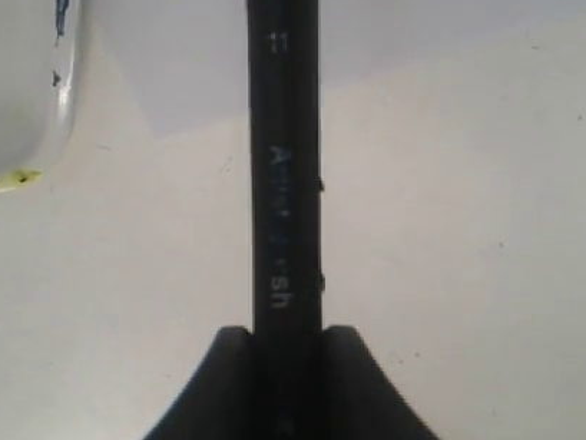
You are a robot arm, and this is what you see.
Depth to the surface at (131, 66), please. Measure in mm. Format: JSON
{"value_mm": 204}

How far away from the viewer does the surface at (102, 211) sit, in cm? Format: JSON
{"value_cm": 23}

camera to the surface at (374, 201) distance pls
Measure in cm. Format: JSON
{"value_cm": 23}

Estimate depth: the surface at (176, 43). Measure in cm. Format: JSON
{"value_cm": 20}

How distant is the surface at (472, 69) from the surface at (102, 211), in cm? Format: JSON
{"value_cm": 12}

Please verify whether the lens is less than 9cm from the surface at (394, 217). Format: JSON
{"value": false}

